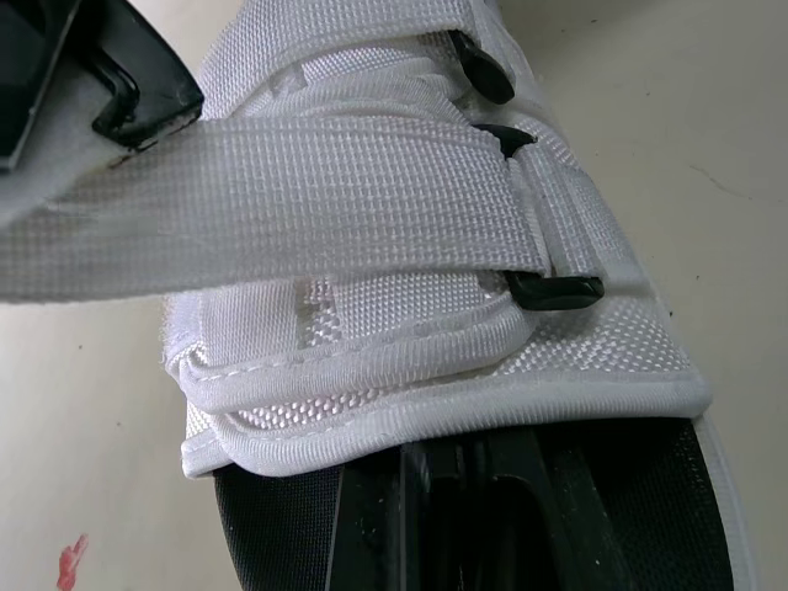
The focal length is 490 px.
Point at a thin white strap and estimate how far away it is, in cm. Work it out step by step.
Pixel: (237, 200)
Edge pixels: (27, 217), (512, 188)
Span in the image = √((512 − 27)² + (217 − 188)²) = 486 px
Physical span ≈ 6.9 cm
Depth = focal length × physical span ÷ span in the image = 490 × 6.9 ÷ 486 = 7.0 cm
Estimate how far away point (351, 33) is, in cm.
8.5
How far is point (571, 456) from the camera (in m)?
0.064
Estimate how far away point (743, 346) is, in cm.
10.7
